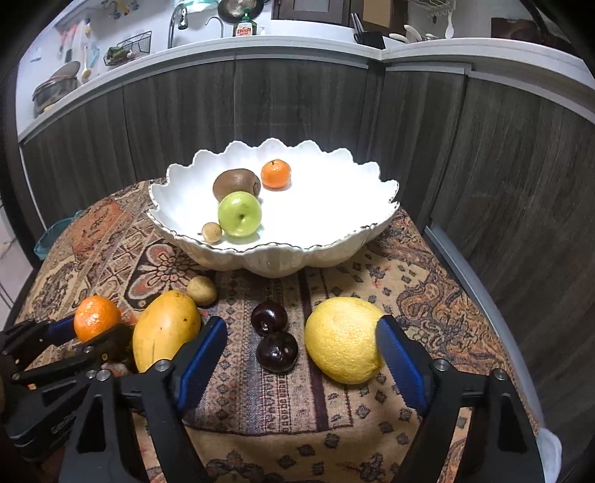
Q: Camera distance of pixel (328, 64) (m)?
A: Approximately 0.49 m.
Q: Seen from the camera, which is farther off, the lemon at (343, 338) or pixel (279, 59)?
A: Pixel (279, 59).
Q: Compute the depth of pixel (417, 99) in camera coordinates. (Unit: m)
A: Approximately 0.38 m.
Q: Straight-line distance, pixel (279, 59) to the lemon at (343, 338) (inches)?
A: Approximately 28 in.
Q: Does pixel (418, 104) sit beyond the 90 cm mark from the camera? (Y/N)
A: N.
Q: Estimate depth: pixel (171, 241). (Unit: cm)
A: Approximately 18 cm.
